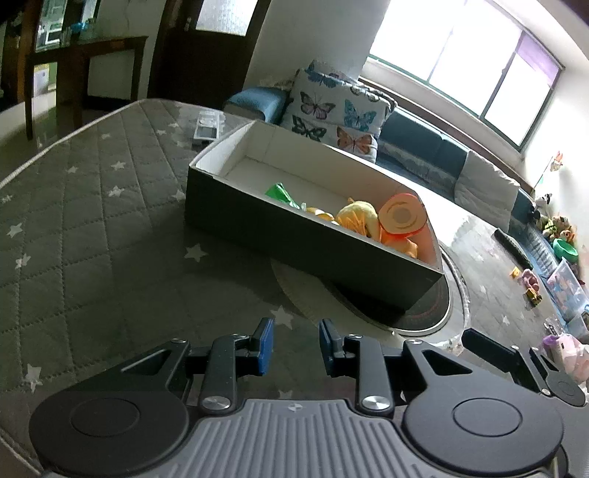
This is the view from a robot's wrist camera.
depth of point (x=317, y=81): 1.36 meters
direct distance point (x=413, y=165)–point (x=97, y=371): 2.02 meters
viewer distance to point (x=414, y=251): 0.29 meters
